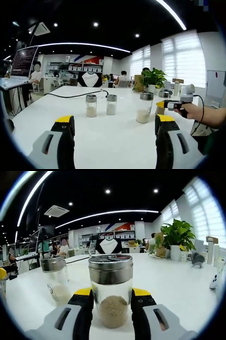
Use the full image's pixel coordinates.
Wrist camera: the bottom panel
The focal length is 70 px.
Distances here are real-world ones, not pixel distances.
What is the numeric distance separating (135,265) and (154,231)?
502.4 centimetres

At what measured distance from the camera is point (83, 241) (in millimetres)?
5319

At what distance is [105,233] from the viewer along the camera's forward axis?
16.889ft

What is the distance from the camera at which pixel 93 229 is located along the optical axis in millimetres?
5334

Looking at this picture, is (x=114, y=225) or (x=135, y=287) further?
(x=114, y=225)

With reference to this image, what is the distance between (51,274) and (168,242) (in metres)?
0.713

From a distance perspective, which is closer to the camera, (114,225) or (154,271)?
(154,271)

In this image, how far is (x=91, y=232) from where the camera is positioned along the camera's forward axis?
5356mm

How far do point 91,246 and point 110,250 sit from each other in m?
2.230

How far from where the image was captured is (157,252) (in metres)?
0.670

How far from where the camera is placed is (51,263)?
103 millimetres

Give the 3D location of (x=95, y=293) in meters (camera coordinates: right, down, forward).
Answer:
(-0.019, 0.045, 0.079)

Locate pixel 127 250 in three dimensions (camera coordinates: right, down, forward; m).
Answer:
(0.663, -0.224, 3.200)

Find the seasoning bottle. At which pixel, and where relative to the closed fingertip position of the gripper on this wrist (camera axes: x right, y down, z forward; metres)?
[110, 288], offset (-0.012, -0.021, -0.057)

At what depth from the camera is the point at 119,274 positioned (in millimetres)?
70

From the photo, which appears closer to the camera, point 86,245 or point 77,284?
point 77,284

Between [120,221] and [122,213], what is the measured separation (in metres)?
0.926

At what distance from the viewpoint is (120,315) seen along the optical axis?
0.084m
